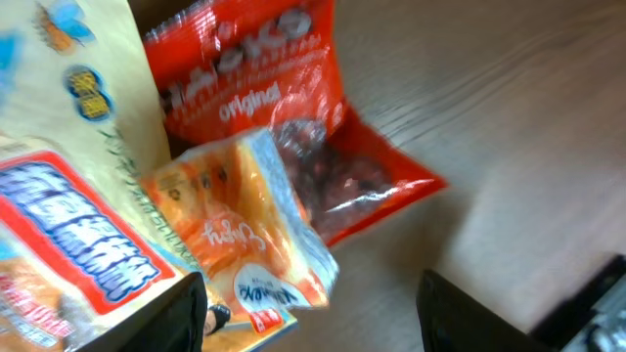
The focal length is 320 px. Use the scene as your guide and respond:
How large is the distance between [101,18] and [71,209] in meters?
0.082

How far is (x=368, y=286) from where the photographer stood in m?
0.256

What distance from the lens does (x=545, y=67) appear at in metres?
0.283

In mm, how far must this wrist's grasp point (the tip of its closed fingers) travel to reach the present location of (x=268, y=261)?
32

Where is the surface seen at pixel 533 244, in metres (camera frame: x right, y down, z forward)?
(0.235, 0.073, 0.336)

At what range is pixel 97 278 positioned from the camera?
0.152 meters

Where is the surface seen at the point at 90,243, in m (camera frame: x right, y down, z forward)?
(-0.104, 0.031, 0.146)

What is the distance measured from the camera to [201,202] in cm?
12.0

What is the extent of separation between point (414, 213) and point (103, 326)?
0.219m

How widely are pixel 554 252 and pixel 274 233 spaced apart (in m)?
0.378

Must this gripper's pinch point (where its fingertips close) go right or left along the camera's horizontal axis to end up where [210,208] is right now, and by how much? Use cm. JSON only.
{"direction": "left", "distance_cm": 3.8}

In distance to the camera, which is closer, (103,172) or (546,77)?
(103,172)

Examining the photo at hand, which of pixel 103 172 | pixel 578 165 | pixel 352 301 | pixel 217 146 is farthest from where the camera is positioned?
pixel 578 165

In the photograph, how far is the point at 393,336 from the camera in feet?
0.926

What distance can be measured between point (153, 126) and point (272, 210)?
0.228 feet

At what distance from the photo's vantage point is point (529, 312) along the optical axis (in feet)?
1.194

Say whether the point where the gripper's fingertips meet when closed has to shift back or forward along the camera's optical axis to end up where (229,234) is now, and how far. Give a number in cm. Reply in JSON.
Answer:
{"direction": "forward", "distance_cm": 3.0}

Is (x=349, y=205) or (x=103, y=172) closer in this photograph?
(x=103, y=172)

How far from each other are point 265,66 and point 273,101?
0.017 metres

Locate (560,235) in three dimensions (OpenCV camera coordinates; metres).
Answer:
(0.278, 0.066, 0.354)

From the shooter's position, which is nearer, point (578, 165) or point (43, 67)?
point (43, 67)

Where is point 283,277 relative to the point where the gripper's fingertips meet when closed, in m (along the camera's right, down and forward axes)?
(-0.011, 0.005, 0.028)

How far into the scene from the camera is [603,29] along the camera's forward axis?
0.994 ft

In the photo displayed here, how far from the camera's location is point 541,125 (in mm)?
298

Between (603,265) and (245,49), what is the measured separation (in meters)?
0.518

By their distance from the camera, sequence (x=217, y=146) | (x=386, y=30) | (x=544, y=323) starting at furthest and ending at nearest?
(x=544, y=323)
(x=386, y=30)
(x=217, y=146)

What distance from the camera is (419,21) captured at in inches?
8.76
